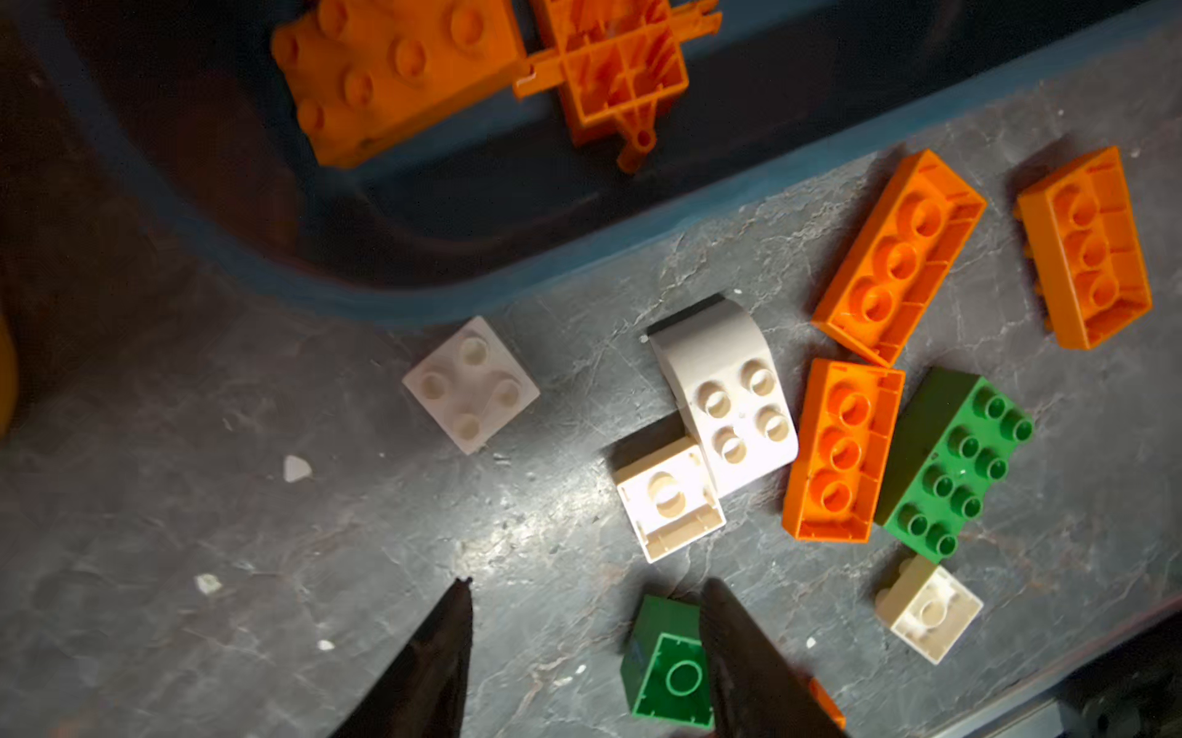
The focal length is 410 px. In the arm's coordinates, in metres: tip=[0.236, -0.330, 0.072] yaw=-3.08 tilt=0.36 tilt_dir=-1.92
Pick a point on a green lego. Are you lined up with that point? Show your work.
Green lego: at (962, 426)
Where the gripper would land: (562, 487)
Offset right in the picture ≈ 0.147 m
Offset up in the picture ≈ 0.021 m
Picture right, in the arm's axes = (cos(yaw), sin(yaw)) = (cos(-3.08), sin(-3.08)) = (-0.998, -0.062)
Picture up, in the arm's axes = (-sin(yaw), cos(yaw)) = (0.062, -0.998)
Move = offset right × picture right + offset up × picture up = 0.147 × (-0.998, -0.062) + 0.021 × (0.062, -0.998) = (-0.145, -0.030) m
Target = tip + move = (0.236, -0.330) + (-0.145, -0.030) = (0.091, -0.360) m
Length of the move = √((-0.145)² + (-0.030)²) = 0.148 m
Lined up (within 0.02 m)? 0.148 ≥ 0.02, so no
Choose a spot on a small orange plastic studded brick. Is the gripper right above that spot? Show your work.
Small orange plastic studded brick: at (929, 208)
Where the gripper would land: (562, 487)
Offset right in the picture ≈ 0.132 m
Offset up in the picture ≈ 0.095 m
Picture right, in the arm's axes = (cos(yaw), sin(yaw)) = (cos(-3.08), sin(-3.08)) = (-0.998, -0.062)
Picture up, in the arm's axes = (-sin(yaw), cos(yaw)) = (0.062, -0.998)
Move = offset right × picture right + offset up × picture up = 0.132 × (-0.998, -0.062) + 0.095 × (0.062, -0.998) = (-0.126, -0.103) m
Target = tip + move = (0.236, -0.330) + (-0.126, -0.103) = (0.110, -0.433) m
Length of the move = √((-0.126)² + (-0.103)²) = 0.163 m
Lined up (within 0.02 m)? 0.163 ≥ 0.02, so no
